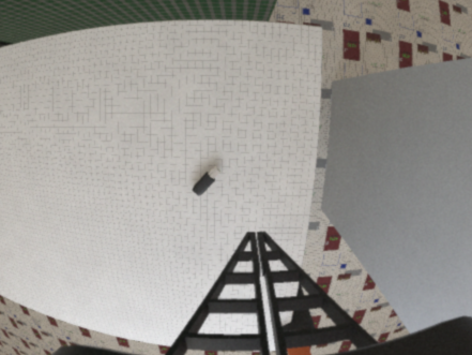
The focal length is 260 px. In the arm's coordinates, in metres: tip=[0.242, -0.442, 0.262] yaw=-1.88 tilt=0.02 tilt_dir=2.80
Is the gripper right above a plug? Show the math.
Plug: at (206, 181)
Going straight down, the gripper lands at: (244, 152)
Offset right in the picture ~ -0.057 m
Offset up in the picture ~ -0.040 m
Picture right, in the arm's axes = (cos(yaw), sin(yaw)) = (cos(-1.88), sin(-1.88)) = (-0.304, -0.953)
Picture up, in the arm's axes = (-sin(yaw), cos(yaw)) = (0.953, -0.304)
Move = offset right * picture right + offset up * picture up = -0.057 * (-0.304, -0.953) + (-0.040) * (0.953, -0.304) = (-0.021, 0.066) m
New position = tip + move = (0.242, -0.442) + (-0.021, 0.066) = (0.221, -0.376) m
Distance to move = sqrt((-0.021)**2 + 0.066**2) = 0.069 m
Lined up (within 0.02 m)? 0.069 >= 0.02, so no
